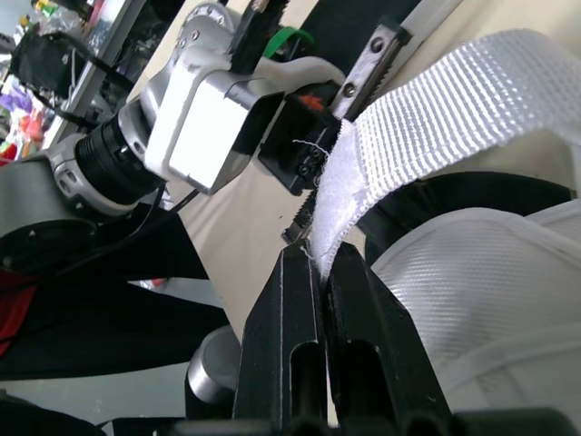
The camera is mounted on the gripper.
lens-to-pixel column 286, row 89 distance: 0.155 meters
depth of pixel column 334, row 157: 0.088 meters
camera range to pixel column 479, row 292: 0.115 meters
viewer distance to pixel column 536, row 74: 0.069 meters
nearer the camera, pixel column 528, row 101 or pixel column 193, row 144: Pixel column 528, row 101
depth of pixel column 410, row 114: 0.077 meters
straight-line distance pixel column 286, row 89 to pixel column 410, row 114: 0.090 meters
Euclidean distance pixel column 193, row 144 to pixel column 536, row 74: 0.097 meters
